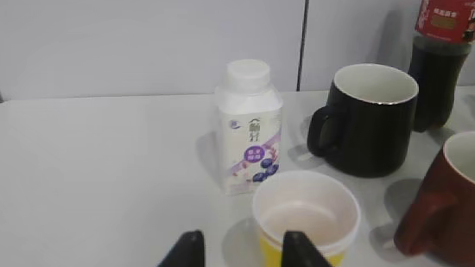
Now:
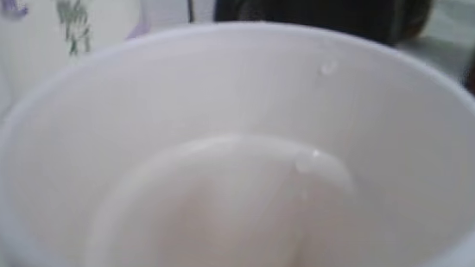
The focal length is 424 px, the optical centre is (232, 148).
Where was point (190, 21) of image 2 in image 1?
[296, 89]
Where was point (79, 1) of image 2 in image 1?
[258, 124]
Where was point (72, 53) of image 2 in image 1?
[251, 140]
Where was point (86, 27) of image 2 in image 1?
[258, 132]
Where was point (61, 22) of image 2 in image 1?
[250, 130]
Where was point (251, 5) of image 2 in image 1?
[329, 123]
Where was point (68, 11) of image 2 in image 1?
[253, 127]
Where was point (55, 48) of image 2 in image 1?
[245, 139]
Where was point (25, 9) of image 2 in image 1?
[238, 126]
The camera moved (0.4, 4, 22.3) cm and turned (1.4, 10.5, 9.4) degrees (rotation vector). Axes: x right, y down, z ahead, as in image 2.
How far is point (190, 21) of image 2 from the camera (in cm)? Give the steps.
Same point in image 1: (296, 89)
Lens distortion: small
Without the rotation = (296, 89) rotated by (-1.4, -10.5, -9.4) degrees = (209, 97)
Shift in y = 97 - 21 = 76 px
Pixels from centre = 97 - 148 = -51 px
Depth = (focal length * move down - pixels from centre * move ahead) / shift = (424 * 4 - (-51) * 22.3) / 76 = (1696 - (-1137.3)) / 76 = 2833.3 / 76 = 37.3 cm
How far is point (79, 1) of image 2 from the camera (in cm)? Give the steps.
Same point in image 1: (258, 124)
Lens distortion: small
Without the rotation = (258, 124) rotated by (-1.4, -10.5, -9.4) degrees = (177, 137)
Shift in y = 137 - 1 = 136 px
Pixels from centre = 137 - 148 = -11 px
Depth = (focal length * move down - pixels from centre * move ahead) / shift = (424 * 4 - (-11) * 22.3) / 136 = (1696 - (-245.3)) / 136 = 1941.3 / 136 = 14.3 cm
